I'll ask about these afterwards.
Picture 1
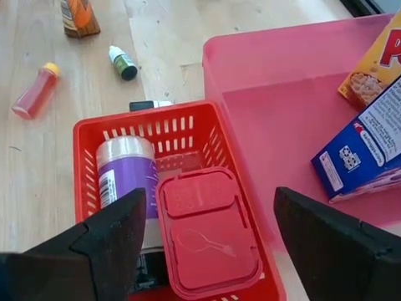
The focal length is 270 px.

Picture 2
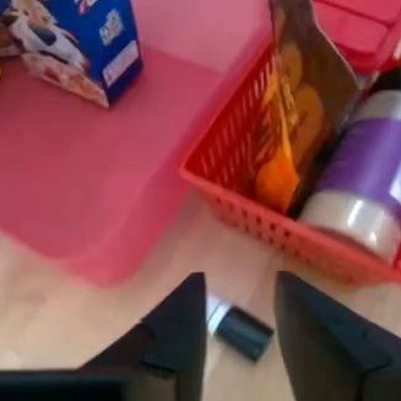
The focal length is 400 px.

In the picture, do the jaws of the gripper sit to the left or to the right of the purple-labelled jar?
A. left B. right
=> A.
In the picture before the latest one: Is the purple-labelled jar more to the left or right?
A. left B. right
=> A.
